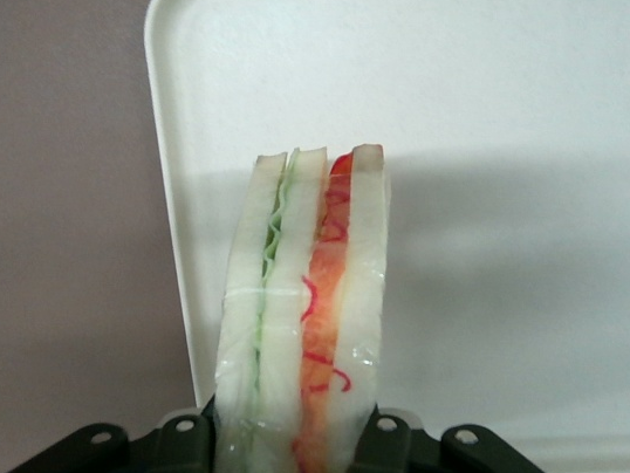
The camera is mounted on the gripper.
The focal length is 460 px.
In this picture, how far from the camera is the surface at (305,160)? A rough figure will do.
18 cm
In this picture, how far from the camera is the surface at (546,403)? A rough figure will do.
25 cm
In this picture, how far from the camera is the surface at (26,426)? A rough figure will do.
27 cm
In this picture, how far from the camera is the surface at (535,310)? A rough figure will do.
23 cm
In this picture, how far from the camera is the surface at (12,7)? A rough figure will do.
21 cm
